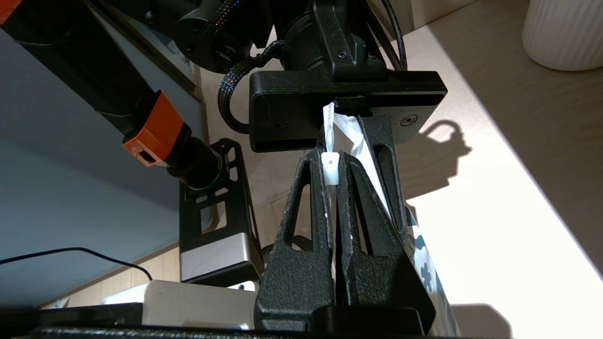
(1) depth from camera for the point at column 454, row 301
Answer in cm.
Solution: 24.9
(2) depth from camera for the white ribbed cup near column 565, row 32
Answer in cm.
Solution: 26.4
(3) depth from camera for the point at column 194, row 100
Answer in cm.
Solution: 191.5
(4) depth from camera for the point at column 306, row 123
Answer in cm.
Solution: 16.6
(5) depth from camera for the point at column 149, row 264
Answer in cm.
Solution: 156.9
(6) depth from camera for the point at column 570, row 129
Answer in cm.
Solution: 27.1
